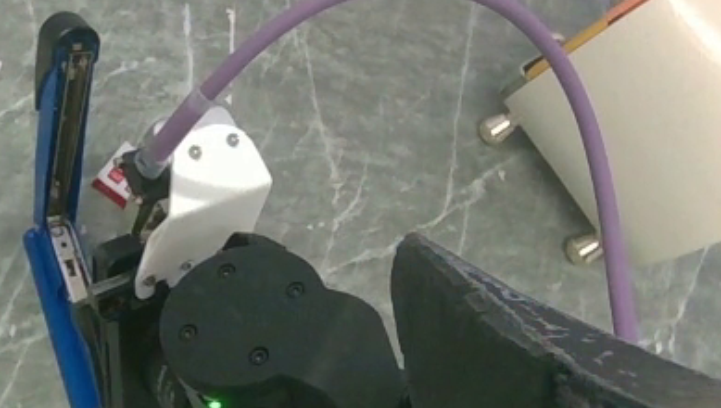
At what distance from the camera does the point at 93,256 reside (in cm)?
35.0

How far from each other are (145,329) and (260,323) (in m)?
0.111

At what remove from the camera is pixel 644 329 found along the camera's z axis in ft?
2.464

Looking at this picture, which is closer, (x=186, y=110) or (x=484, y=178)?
(x=186, y=110)

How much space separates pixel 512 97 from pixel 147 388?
432 mm

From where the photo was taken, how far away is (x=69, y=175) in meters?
0.454

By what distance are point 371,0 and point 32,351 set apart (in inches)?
17.54

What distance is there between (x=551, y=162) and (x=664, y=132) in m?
0.111

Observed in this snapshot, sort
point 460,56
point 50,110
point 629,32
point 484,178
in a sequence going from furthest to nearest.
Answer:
1. point 460,56
2. point 484,178
3. point 629,32
4. point 50,110

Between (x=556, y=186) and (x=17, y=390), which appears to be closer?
(x=17, y=390)

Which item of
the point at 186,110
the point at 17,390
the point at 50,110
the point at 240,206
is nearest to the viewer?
the point at 186,110

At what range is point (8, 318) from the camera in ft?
1.521

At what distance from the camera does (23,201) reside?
1.628 feet

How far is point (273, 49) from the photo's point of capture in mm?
661

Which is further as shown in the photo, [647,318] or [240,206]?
[647,318]

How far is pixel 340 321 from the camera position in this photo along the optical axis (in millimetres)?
257

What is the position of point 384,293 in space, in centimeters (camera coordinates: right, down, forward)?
(1.4, 6.6, 62.2)

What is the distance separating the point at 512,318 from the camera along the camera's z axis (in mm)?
107

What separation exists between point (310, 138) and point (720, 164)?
11.14 inches

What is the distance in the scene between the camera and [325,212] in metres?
0.623

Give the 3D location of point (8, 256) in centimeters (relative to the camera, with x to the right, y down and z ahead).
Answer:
(-22.2, 3.4, 47.7)

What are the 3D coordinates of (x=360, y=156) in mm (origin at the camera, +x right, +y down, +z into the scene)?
(-3, -39, 662)

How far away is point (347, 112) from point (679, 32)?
0.244 m
